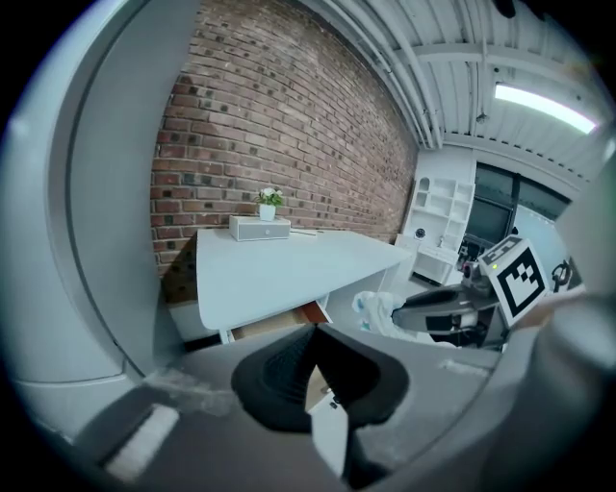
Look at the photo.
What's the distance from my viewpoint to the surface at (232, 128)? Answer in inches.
19.5 in
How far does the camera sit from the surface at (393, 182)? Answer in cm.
170.4 cm
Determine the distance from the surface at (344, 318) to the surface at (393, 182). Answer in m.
1.807 m
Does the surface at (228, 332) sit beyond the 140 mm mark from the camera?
yes
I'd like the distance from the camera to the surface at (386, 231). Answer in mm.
2062 mm
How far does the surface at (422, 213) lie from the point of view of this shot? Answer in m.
2.177 m
